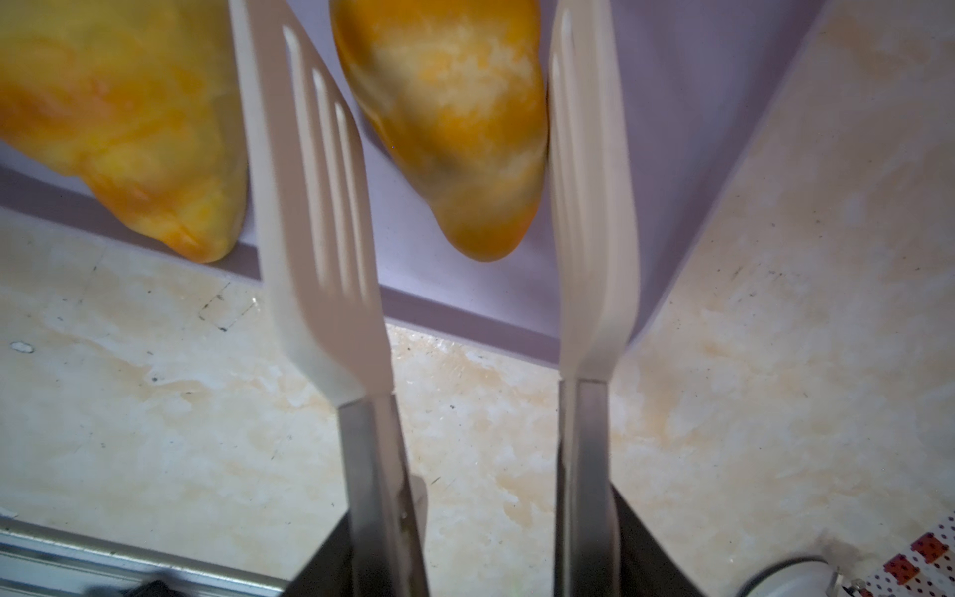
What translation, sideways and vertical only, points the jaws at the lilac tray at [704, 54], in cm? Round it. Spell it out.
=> right by eight centimetres, up by ten centimetres
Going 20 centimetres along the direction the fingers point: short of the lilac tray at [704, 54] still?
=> no
